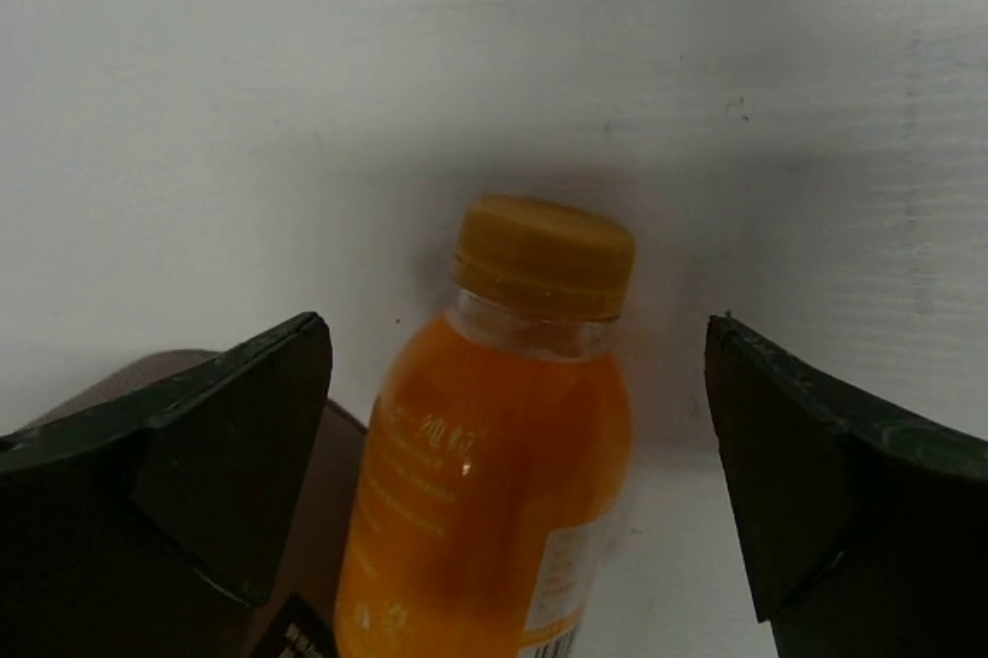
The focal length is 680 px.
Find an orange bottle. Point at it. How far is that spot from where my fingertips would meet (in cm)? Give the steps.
Where the fingertips would meet: pixel (514, 330), depth ≈ 14.9 cm
Orange bottle: pixel (500, 433), depth ≈ 13.7 cm
Ahead = object depth − fingertip depth = 13.7 − 14.9 = -1.2 cm
Right of the fingertips ≈ -0.2 cm
Down from the fingertips ≈ 1.9 cm
Distance = √(ahead² + right² + down²) = √((-1.2)² + (-0.2)² + 1.9²) = 2.3 cm
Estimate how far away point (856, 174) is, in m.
0.147
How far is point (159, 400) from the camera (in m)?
0.094
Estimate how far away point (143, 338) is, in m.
0.232
